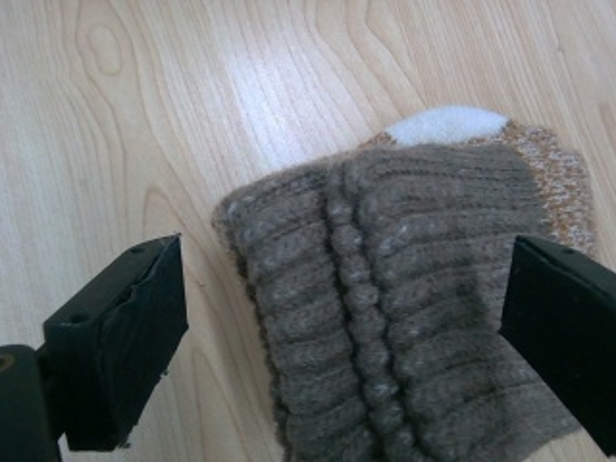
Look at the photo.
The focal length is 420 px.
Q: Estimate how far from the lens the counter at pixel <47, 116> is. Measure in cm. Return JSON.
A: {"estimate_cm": 17.1}
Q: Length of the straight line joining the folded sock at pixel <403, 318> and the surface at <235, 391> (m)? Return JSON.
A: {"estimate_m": 0.093}
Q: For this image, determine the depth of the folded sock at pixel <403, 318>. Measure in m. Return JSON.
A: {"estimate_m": 0.098}
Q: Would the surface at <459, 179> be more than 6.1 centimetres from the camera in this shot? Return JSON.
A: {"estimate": true}
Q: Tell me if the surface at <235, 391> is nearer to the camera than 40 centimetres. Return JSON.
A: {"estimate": true}
